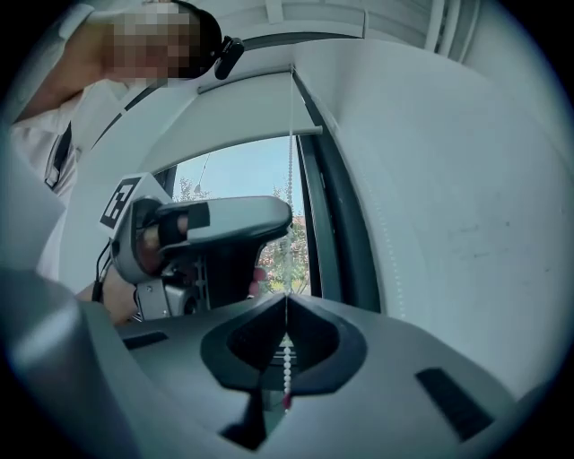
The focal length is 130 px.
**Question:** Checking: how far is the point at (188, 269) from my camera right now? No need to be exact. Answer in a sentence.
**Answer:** It's 115 millimetres away.

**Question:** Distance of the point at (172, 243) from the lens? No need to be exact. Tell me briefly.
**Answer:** Estimated at 83 millimetres.

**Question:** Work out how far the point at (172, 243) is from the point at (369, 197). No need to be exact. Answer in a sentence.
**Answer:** It comes to 251 millimetres.

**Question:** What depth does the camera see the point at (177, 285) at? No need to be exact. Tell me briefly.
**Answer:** Close to 84 millimetres.

